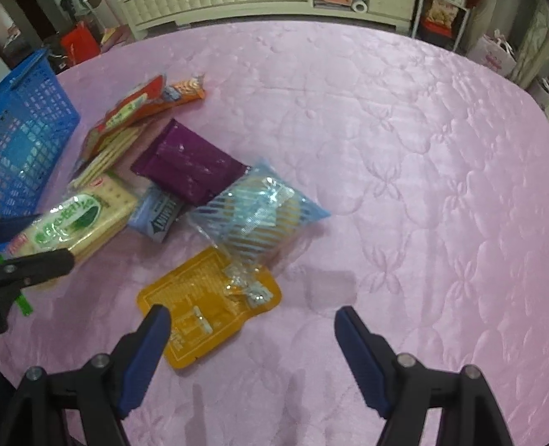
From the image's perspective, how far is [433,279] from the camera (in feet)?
0.571

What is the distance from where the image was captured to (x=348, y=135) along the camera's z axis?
229mm

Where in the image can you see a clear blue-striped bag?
(259, 211)

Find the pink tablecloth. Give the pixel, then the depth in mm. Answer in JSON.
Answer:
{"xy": [398, 132], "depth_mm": 231}

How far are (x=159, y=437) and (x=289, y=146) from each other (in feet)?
0.906

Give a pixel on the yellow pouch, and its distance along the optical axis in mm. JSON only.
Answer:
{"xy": [205, 308], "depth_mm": 169}

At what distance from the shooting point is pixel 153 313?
97 millimetres

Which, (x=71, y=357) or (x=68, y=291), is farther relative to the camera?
(x=68, y=291)

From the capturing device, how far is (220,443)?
134 mm

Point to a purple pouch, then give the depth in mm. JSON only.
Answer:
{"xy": [188, 167], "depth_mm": 190}

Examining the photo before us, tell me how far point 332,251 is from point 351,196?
0.166 ft

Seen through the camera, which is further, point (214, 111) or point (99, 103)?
point (99, 103)

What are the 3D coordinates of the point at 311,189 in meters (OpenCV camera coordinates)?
(0.031, -0.028, 0.209)

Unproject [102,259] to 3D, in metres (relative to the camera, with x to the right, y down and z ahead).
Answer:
(-0.156, 0.031, 0.195)

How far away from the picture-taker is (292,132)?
0.766 feet

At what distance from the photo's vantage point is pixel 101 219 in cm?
15.7

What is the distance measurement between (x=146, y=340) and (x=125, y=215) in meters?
0.124

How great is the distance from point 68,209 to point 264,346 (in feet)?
0.574

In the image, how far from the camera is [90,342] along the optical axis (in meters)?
0.166

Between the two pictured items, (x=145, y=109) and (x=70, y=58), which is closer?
(x=145, y=109)

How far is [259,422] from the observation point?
14.1cm
